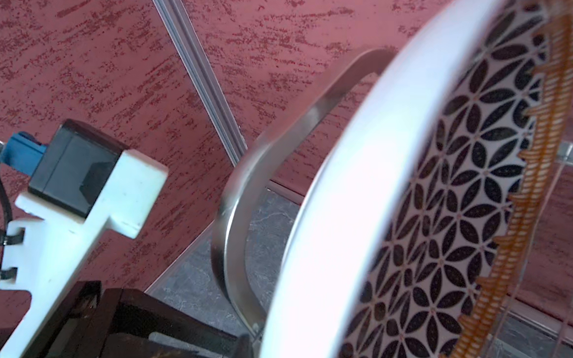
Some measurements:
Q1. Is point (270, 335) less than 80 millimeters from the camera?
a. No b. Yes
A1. b. Yes

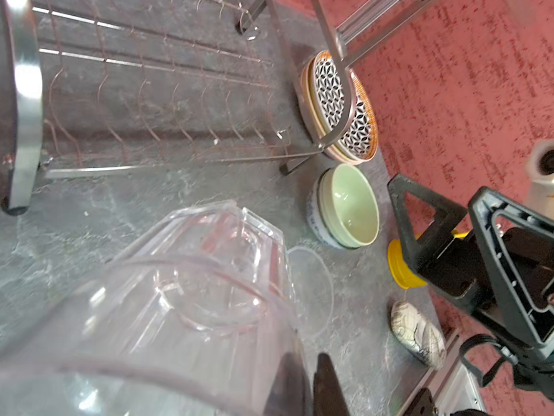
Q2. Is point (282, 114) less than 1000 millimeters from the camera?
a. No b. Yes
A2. b. Yes

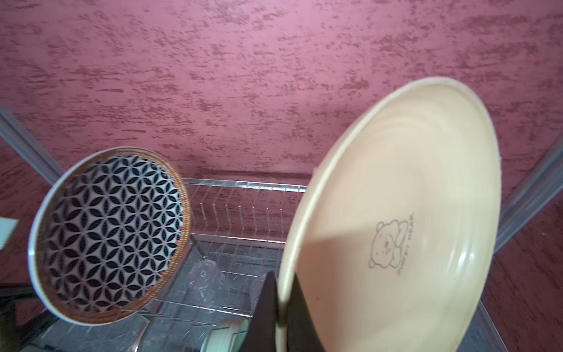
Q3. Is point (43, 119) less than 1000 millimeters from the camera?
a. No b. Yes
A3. b. Yes

